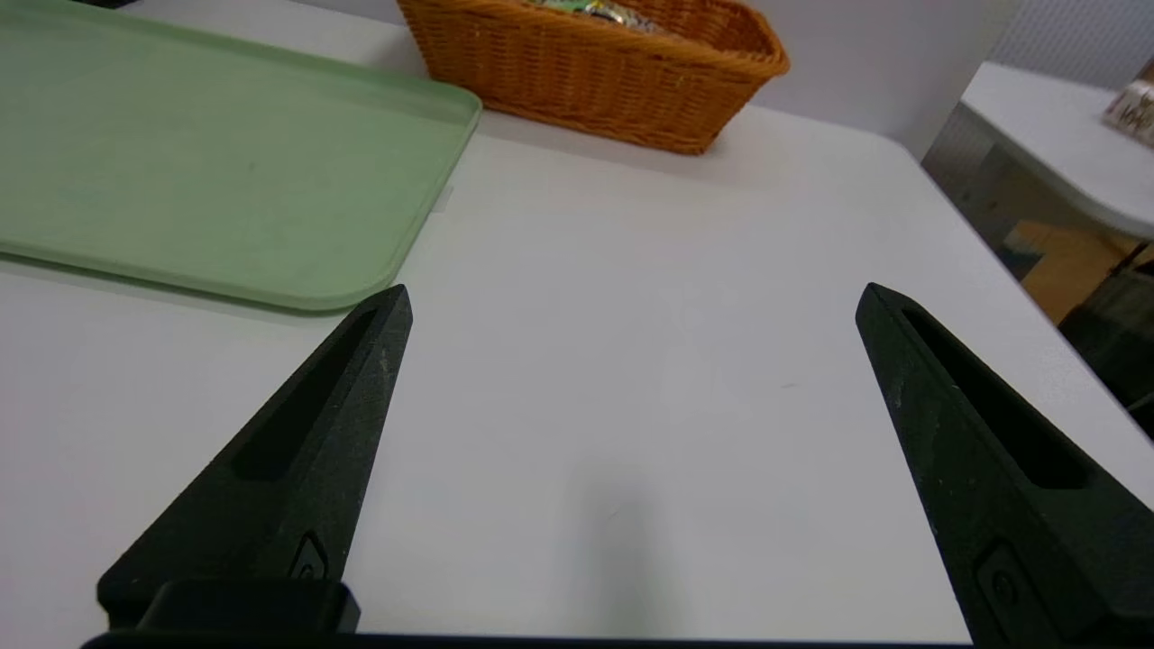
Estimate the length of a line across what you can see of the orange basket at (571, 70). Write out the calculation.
Actual size: about 25.0 cm
Edges: (433, 77), (772, 77)
Size in the image = 772 - 433 = 339 px
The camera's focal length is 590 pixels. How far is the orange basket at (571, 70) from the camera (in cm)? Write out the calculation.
Depth = focal length * actual size / size in the image = 590 * 25.0 / 339 = 43.5 cm
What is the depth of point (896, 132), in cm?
61.1
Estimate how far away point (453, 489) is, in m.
0.210
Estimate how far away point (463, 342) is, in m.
0.266
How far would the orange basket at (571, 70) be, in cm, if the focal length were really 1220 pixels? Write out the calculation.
Depth = focal length * actual size / size in the image = 1220 * 25.0 / 339 = 90.0 cm
